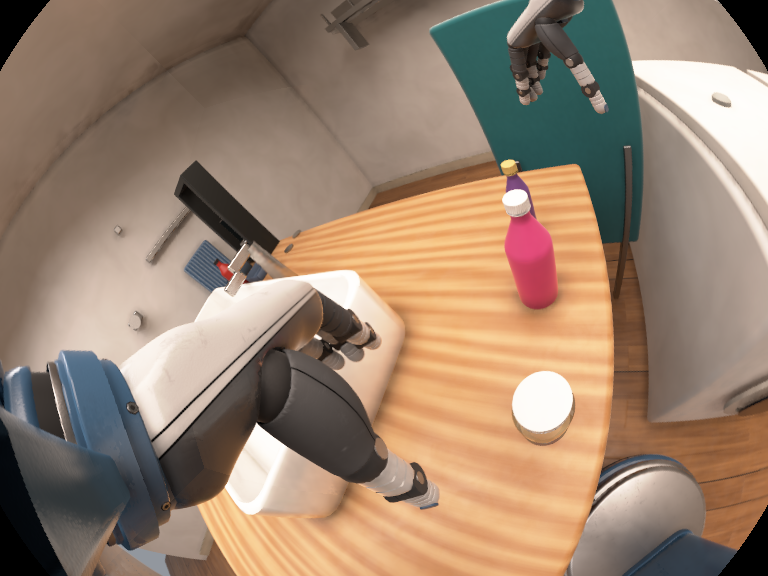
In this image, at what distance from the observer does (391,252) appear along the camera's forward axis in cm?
70.2

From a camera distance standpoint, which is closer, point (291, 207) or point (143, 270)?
point (143, 270)

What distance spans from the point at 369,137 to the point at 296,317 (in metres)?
3.048

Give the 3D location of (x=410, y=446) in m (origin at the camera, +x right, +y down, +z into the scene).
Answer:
(0.042, 0.249, 0.365)

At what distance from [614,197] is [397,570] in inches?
45.40

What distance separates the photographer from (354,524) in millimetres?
313

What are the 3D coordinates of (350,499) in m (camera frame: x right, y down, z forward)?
(-0.057, 0.359, 0.349)

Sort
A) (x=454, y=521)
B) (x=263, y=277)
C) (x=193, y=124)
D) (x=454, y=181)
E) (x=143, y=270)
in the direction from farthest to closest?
(x=454, y=181), (x=193, y=124), (x=143, y=270), (x=263, y=277), (x=454, y=521)

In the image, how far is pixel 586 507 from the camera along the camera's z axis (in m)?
0.173

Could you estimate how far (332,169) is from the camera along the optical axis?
277.3 cm

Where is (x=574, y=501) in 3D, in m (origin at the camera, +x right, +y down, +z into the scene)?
(0.232, 0.260, 0.188)

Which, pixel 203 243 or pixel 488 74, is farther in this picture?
pixel 203 243

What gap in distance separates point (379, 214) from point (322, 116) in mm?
2503

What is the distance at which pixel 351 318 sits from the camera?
217mm

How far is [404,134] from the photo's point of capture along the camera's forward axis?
8.152 feet

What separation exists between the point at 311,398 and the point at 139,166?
7.701 ft

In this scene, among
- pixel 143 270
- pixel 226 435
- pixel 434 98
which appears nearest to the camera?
pixel 226 435

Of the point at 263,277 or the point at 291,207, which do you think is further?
the point at 291,207

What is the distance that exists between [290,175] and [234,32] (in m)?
1.833

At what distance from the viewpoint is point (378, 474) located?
0.113 m

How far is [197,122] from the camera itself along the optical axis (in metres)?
1.563

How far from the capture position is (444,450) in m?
0.333

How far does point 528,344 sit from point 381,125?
2799mm
